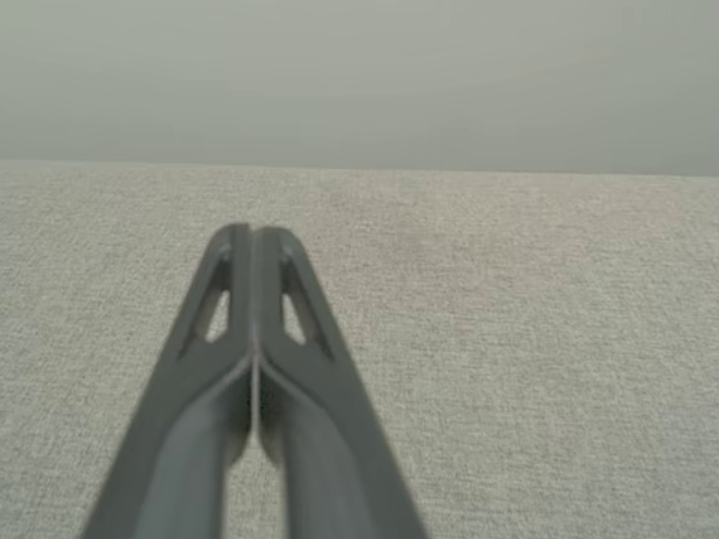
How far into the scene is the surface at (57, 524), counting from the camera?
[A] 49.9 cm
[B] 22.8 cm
[B]
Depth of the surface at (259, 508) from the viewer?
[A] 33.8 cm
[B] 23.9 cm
[B]
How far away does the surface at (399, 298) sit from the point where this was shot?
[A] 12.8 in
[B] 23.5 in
[A]
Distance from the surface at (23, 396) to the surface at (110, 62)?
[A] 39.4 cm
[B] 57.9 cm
[A]
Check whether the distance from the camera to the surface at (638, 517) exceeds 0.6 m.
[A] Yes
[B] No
[B]
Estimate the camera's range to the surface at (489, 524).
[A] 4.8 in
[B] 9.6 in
[B]
